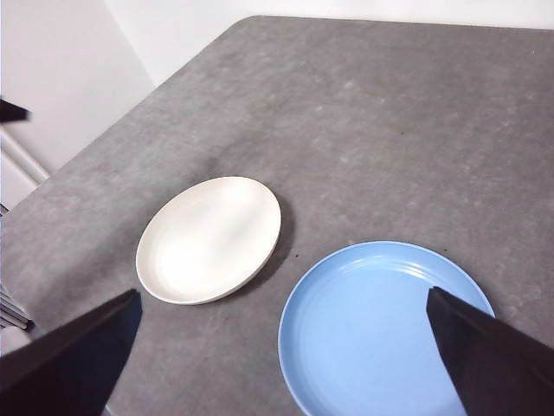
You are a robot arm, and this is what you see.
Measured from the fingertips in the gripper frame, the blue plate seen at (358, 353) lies 7.1 cm right, 19.5 cm down and 19.5 cm forward.
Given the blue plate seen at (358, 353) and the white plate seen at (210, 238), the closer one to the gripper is the blue plate.
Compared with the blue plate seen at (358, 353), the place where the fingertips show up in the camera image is higher.
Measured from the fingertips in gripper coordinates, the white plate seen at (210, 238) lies 10.0 cm left, 16.1 cm down and 37.5 cm forward.
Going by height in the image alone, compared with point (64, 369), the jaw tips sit higher.
